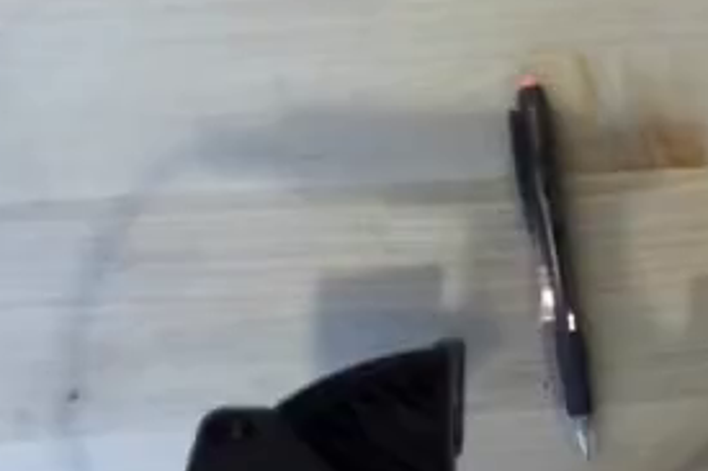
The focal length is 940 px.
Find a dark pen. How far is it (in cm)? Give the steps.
Position in the image: (534, 137)
Endpoints: (525, 81), (580, 450)
Apparent size = √((580 - 525)² + (450 - 81)²) = 373 px
Real size ≈ 14.4 cm
Distance from the camera = focal length · real size / apparent size = 940 · 14.4 / 373 = 36.3 cm
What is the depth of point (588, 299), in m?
0.366
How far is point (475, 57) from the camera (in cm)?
35.5
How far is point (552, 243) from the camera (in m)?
0.358
